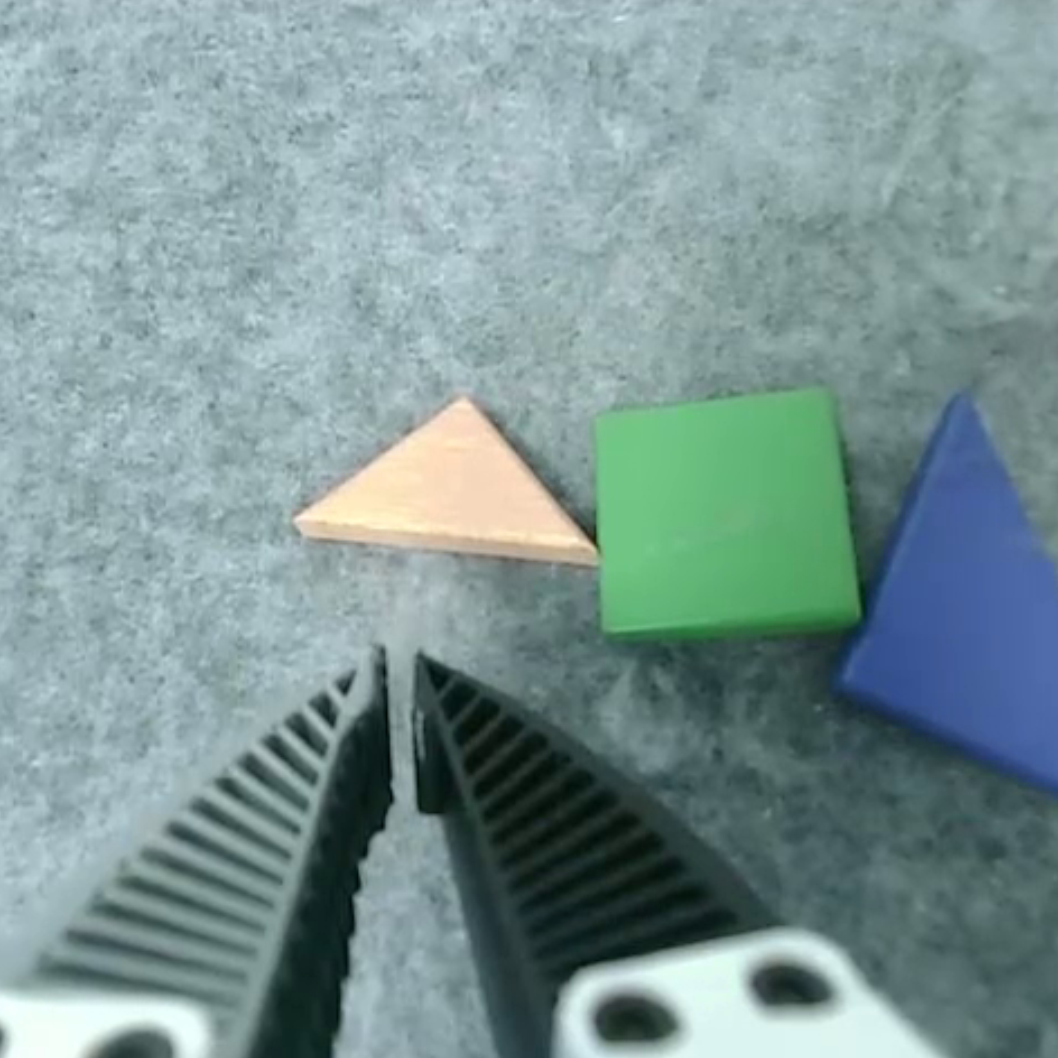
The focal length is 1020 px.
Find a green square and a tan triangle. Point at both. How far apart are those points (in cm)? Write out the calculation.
Green square: at (727, 512), depth ≈ 15.3 cm
Tan triangle: at (449, 489), depth ≈ 16.9 cm
Offset across the image ≈ 4.2 cm
Depth offset = 16.9 - 15.3 = 1.6 cm
Distance = √(offset across the image² + depth offset²) = √(4.2² + 1.6²) = 4.5 cm
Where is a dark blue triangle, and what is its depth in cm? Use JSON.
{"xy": [1005, 639], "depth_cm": 14.8}
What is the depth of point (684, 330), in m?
0.177
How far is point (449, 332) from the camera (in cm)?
18.5
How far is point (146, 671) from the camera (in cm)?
18.0
